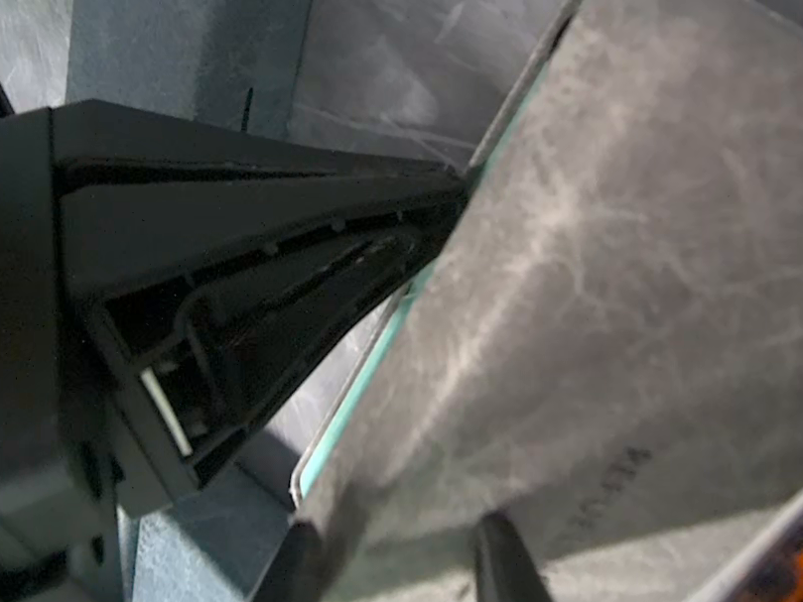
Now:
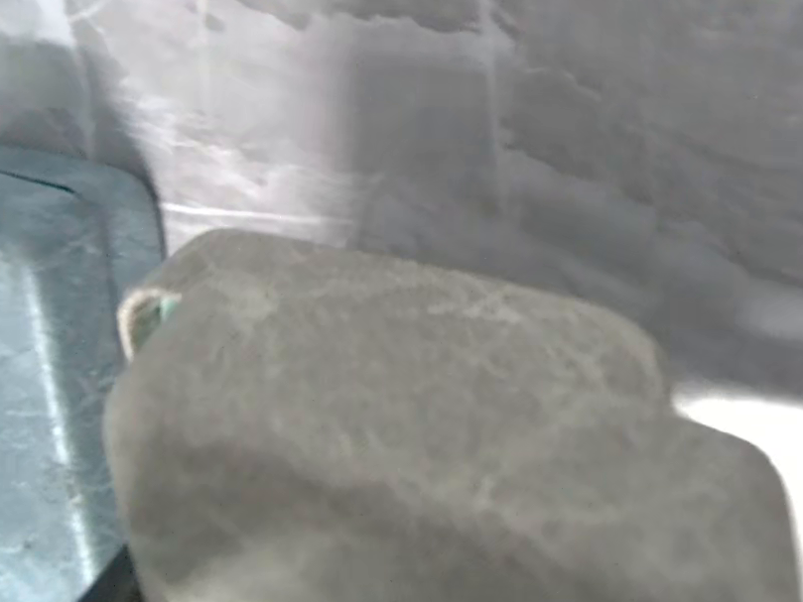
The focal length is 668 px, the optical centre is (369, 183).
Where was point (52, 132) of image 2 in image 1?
out of view
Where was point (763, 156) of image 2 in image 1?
out of view
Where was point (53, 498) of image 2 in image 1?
hidden
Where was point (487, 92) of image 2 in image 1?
out of view
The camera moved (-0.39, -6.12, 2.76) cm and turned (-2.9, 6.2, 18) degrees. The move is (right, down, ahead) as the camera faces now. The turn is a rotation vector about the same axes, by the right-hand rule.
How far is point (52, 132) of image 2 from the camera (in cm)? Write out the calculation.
Same point in image 1: out of view, so can't triangulate
Depth by eye ≈ 16.0 cm
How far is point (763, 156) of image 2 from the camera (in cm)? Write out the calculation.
Same point in image 1: out of view, so can't triangulate
Depth by eye ≈ 9.4 cm
